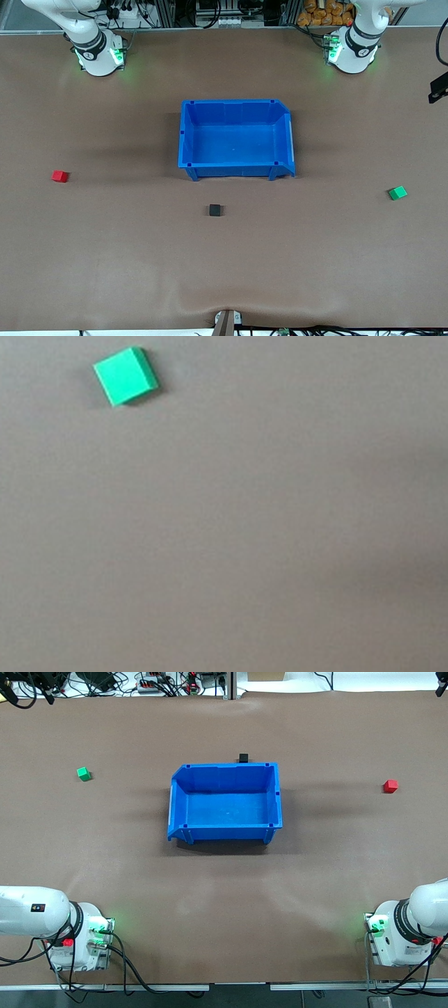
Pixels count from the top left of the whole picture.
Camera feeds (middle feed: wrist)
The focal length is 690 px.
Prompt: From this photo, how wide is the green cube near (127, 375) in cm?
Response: 4.2 cm

